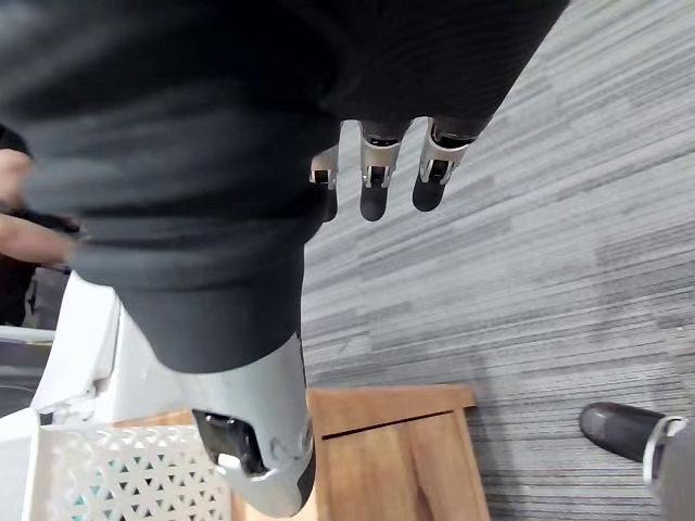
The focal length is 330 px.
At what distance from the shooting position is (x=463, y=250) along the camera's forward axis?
0.663m

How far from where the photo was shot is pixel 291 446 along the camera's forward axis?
78 millimetres

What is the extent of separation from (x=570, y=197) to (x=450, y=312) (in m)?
0.290

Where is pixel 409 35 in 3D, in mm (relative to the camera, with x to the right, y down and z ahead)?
(11, -35, 49)

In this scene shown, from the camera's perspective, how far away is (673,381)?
444 mm

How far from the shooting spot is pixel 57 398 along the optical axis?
2.224 feet

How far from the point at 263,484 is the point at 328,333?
29.75 inches

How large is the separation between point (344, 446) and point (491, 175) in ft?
1.973

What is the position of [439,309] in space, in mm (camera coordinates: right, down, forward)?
(202, 75, 662)

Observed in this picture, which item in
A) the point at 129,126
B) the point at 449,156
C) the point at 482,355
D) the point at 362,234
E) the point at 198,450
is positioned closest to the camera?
the point at 129,126

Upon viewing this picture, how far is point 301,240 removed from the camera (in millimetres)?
62

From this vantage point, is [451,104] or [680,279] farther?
[680,279]

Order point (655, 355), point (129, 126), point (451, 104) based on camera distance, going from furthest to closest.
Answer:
point (655, 355) → point (451, 104) → point (129, 126)

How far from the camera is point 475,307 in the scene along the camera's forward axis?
622 mm

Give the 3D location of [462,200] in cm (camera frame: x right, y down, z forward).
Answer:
(25.8, -15.2, 69.1)

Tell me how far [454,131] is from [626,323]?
0.560 meters

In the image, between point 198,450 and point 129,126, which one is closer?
point 129,126

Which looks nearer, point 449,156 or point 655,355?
point 449,156

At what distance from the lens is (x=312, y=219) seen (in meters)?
0.061

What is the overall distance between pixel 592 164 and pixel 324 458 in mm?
640

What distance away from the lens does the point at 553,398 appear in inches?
20.50

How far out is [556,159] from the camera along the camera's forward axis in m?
0.604

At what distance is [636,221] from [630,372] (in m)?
0.232
